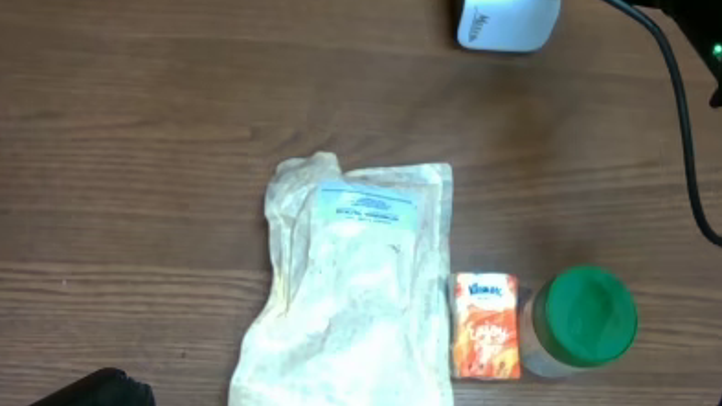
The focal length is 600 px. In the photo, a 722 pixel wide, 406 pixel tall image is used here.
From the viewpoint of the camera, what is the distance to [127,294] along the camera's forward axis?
44.5 centimetres

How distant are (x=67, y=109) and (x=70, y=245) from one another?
0.114 metres

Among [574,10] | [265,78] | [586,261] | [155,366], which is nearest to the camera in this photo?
[155,366]

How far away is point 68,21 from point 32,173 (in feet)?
0.466

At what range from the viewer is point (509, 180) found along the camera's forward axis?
0.509 meters

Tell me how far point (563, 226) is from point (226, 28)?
13.45 inches

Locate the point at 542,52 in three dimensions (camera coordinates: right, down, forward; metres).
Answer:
(0.178, -0.147, 0.565)

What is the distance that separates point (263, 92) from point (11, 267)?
225 mm

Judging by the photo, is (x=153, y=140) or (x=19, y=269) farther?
(x=153, y=140)

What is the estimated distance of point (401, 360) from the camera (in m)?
0.422

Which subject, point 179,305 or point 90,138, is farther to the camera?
point 90,138

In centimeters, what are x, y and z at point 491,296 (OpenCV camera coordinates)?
(9.7, 6.9, 43.5)

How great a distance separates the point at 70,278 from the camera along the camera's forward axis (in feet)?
1.465

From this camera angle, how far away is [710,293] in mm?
486

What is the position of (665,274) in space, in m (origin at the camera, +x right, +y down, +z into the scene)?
(0.263, 0.062, 0.489)

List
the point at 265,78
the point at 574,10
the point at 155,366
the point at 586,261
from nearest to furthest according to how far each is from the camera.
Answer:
the point at 155,366 < the point at 586,261 < the point at 265,78 < the point at 574,10

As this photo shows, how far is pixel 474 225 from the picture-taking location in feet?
1.608

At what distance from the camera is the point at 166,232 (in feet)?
1.526

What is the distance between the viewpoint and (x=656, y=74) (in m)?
0.570

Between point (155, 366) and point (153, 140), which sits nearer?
point (155, 366)

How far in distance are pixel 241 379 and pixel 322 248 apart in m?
0.101

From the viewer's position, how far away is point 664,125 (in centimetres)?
54.7

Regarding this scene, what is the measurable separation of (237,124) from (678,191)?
0.397 metres
